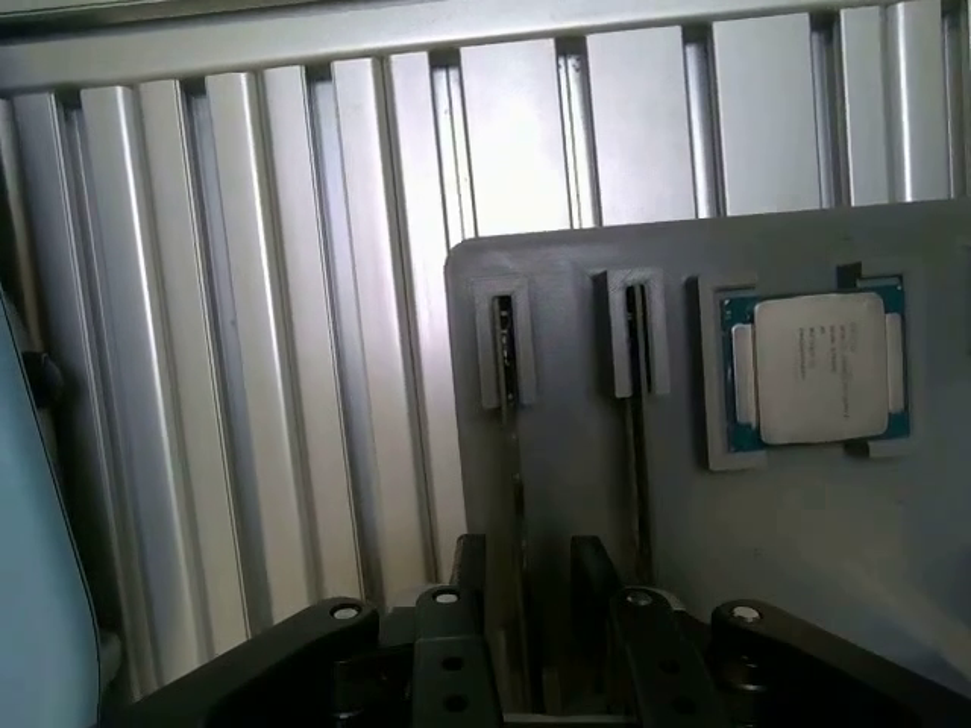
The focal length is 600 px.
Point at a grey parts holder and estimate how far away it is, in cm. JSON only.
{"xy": [847, 537], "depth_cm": 18.8}
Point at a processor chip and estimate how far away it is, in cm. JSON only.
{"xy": [821, 345], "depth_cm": 17.0}
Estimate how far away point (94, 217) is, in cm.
19.2
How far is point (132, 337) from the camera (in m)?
0.19
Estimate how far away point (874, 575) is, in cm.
18.8
